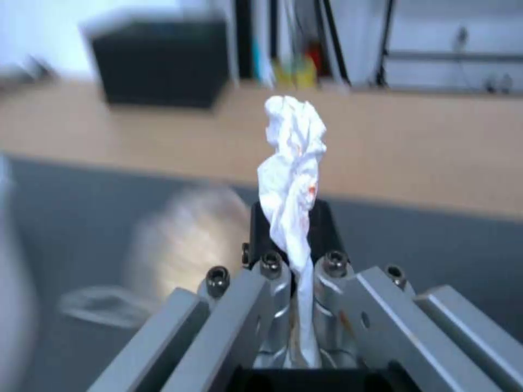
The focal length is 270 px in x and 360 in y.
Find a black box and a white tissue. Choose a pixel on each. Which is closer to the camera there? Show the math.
Black box: at (162, 61), depth ≈ 40.3 cm
White tissue: at (300, 129), depth ≈ 11.7 cm
Comparison: 11.7 < 40.3
Closer: white tissue
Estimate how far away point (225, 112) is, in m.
0.41
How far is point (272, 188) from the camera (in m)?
0.11
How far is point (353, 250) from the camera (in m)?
0.23
